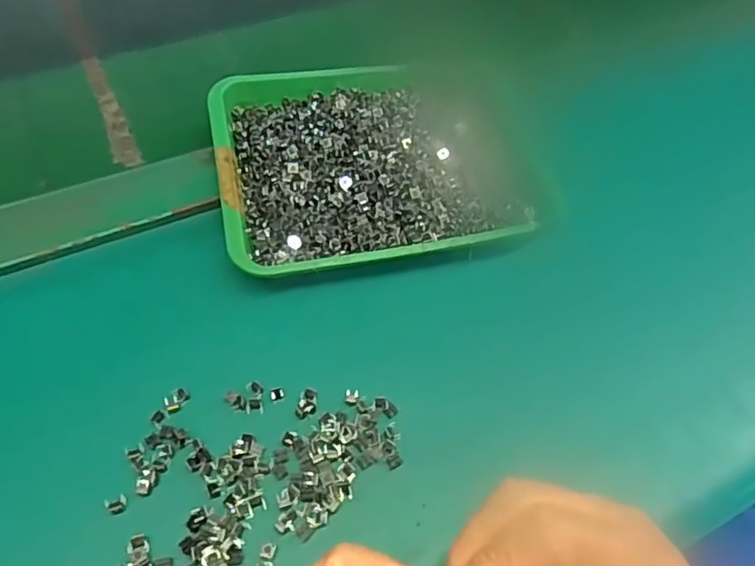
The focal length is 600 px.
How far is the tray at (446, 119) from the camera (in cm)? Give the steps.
Opposite edges: (221, 217), (538, 175)
Real size ≈ 21.9 cm
Size in pixels = sqrt((538 - 221)^2 + (217 - 175)^2) = 320 px
Distance from the camera = focal length * real size / size in pixels = 600 * 21.9 / 320 = 41.1 cm
